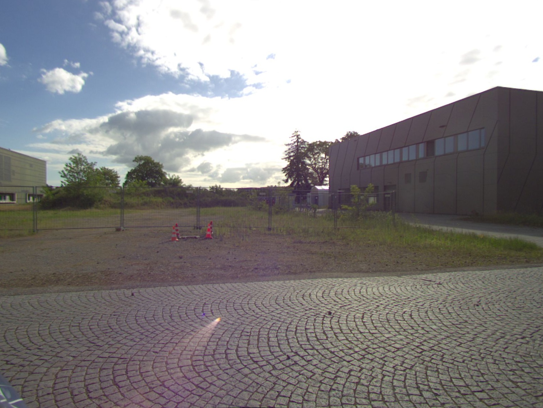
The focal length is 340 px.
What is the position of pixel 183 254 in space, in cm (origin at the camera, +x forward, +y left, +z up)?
(943, 248, -137)

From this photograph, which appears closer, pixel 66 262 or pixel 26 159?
pixel 66 262

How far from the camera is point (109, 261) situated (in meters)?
8.15

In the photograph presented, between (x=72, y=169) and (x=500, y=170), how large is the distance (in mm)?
51931

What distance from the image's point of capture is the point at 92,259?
27.2 feet

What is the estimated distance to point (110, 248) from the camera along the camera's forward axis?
407 inches

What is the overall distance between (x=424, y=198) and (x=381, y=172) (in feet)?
27.0

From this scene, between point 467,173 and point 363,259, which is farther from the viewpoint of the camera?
point 467,173

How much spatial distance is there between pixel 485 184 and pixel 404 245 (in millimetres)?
21097

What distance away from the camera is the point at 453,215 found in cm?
3016

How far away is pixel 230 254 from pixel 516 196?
2741cm

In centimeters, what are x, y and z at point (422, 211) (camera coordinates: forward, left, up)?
(3501, -1521, -80)

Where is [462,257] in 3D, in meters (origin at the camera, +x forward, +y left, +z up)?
(9.57, -5.23, -1.44)

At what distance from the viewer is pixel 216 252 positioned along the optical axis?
9.81 m

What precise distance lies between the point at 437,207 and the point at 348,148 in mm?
19009

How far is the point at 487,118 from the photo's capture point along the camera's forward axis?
2810cm

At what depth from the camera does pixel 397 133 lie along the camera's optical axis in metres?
38.7

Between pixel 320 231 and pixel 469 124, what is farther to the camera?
pixel 469 124

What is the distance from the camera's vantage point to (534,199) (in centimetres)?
2787

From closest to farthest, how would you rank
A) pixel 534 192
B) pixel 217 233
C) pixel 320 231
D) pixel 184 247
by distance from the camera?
pixel 184 247 < pixel 217 233 < pixel 320 231 < pixel 534 192

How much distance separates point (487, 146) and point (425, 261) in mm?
23930

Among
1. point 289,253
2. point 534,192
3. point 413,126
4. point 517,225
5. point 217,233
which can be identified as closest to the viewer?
point 289,253

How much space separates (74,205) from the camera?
1869 inches
